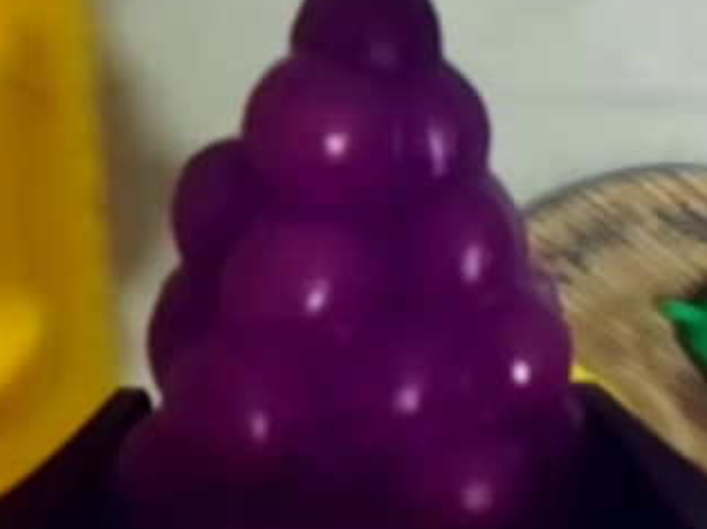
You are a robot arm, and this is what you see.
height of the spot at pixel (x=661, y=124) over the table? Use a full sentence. Measured up from the table, the spot at pixel (x=661, y=124) is at 0 millimeters.
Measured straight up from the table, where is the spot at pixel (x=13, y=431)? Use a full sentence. Relative to the table, the height of the spot at pixel (x=13, y=431) is 17 millimeters.
